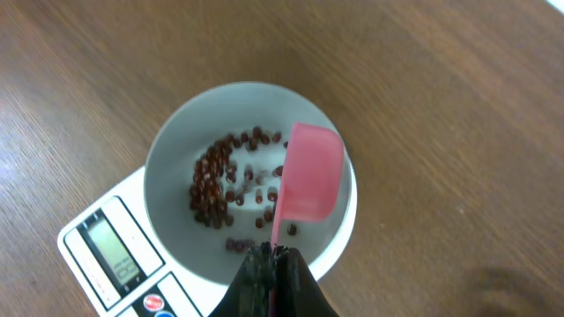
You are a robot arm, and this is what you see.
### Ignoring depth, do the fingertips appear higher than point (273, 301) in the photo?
yes

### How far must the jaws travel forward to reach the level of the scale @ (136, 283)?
0.081 m

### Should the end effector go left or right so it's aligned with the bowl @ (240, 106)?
left

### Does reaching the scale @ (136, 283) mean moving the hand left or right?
left

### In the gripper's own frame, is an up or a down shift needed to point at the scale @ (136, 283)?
down

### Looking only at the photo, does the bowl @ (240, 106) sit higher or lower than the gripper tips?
higher

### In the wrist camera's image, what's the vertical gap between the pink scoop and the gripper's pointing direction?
up 0.018 m

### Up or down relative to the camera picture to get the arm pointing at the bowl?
up

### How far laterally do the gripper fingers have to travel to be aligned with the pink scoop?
right 0.013 m

